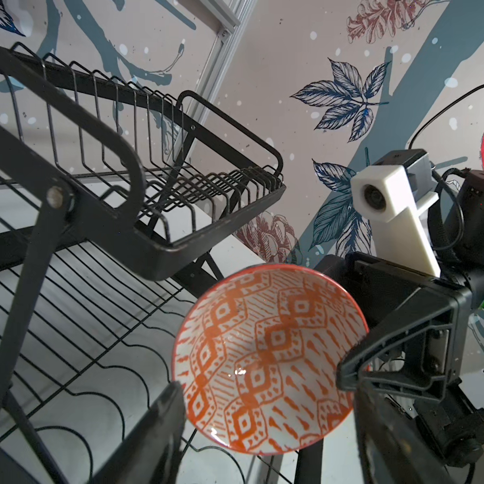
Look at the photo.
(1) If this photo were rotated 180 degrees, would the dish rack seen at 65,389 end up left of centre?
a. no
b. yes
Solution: a.
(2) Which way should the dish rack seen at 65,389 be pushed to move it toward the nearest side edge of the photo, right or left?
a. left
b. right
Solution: a.
